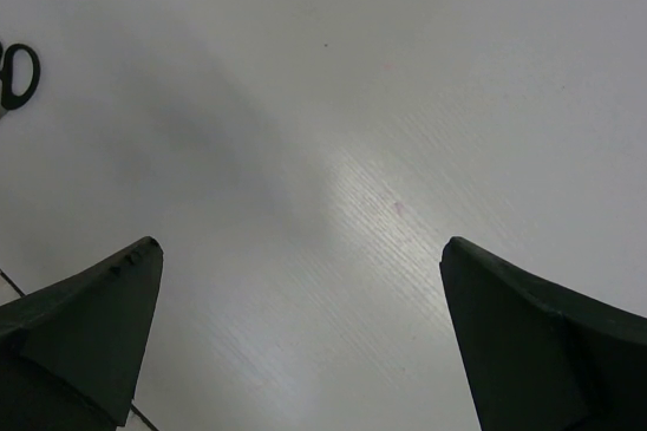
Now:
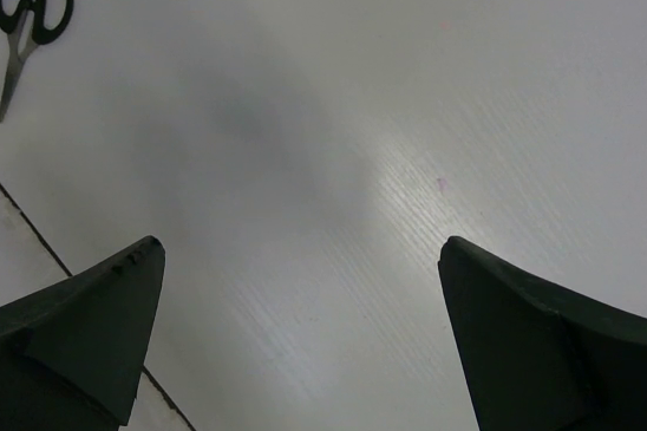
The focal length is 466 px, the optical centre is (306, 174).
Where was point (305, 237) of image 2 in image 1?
[279, 269]
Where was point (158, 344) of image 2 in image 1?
[148, 385]
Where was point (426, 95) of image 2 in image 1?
[377, 128]
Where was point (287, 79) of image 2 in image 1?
[250, 125]
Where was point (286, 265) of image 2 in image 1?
[264, 296]
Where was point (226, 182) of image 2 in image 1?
[201, 224]
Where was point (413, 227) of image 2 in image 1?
[377, 249]
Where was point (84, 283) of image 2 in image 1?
on the gripper
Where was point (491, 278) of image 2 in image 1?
on the gripper
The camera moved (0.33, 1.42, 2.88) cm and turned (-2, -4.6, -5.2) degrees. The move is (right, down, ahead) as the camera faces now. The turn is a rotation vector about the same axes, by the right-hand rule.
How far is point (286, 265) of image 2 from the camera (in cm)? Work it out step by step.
Same point in image 1: (264, 296)
Lens distortion: small
Without the rotation = (264, 296) rotated by (2, 4.6, 5.2) degrees = (292, 276)
Shift in y = 276 - 265 = 11 px
Pixels from centre = 276 - 174 = 102 px
Depth = (focal length * move down - pixels from centre * move ahead) / shift = (466 * 1.42 - 102 * 2.88) / 11 = (661.72 - 293.76) / 11 = 367.96 / 11 = 33.5 cm
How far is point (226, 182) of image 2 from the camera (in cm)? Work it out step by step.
Same point in image 1: (201, 224)
Lens distortion: small
Without the rotation = (201, 224) rotated by (2, 4.6, 5.2) degrees = (237, 199)
Shift in y = 199 - 182 = 17 px
Pixels from centre = 199 - 174 = 25 px
Depth = (focal length * move down - pixels from centre * move ahead) / shift = (466 * 1.42 - 25 * 2.88) / 17 = (661.72 - 72) / 17 = 589.72 / 17 = 34.7 cm
